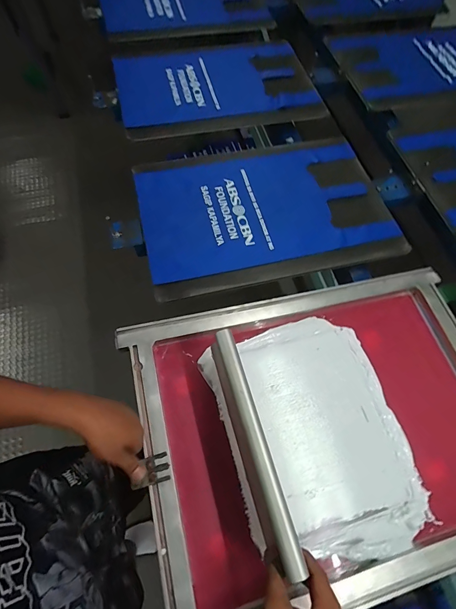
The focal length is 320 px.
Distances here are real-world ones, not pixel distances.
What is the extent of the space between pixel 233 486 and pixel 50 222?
5.985 ft

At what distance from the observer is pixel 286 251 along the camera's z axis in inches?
28.58

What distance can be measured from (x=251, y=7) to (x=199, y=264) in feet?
3.85

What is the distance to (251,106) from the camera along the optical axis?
36.80 inches

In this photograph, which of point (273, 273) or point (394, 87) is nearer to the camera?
point (273, 273)

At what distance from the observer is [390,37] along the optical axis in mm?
1092

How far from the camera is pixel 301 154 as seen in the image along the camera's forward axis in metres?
0.88

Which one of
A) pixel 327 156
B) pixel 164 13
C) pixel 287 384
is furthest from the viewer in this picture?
pixel 164 13

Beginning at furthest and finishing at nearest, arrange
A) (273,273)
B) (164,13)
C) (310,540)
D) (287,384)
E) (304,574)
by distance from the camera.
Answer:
1. (164,13)
2. (273,273)
3. (287,384)
4. (310,540)
5. (304,574)

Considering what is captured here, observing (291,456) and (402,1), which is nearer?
(291,456)

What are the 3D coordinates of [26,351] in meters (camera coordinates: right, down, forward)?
(-0.910, 0.213, 1.434)

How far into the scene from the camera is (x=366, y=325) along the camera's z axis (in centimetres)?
64.5

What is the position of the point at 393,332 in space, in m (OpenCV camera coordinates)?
(0.331, 0.055, 0.637)

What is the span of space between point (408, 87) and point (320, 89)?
0.28 m

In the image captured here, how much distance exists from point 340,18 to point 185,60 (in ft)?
2.40

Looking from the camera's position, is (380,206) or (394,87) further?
(394,87)

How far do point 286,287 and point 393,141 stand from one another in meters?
0.58

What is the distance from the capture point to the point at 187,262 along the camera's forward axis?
2.340 ft

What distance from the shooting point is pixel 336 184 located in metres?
0.82

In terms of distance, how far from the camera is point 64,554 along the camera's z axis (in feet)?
1.04

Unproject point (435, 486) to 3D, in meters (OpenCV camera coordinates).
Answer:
(0.341, 0.300, 0.524)

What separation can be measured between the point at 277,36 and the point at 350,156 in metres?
0.79

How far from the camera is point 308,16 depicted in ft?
4.20
